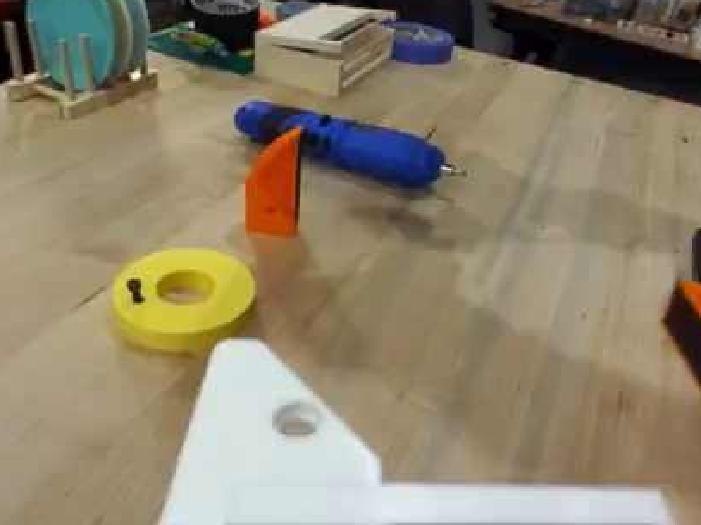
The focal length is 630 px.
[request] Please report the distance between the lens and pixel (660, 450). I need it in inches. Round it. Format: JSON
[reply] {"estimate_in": 14}
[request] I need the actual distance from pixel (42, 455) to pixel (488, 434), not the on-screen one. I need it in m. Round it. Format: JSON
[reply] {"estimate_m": 0.23}
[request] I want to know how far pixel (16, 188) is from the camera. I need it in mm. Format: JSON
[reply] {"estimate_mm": 516}
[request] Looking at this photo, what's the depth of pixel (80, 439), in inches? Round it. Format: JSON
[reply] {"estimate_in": 13}
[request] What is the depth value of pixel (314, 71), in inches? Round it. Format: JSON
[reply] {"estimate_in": 29}
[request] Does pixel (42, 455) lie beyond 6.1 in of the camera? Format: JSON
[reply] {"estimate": true}
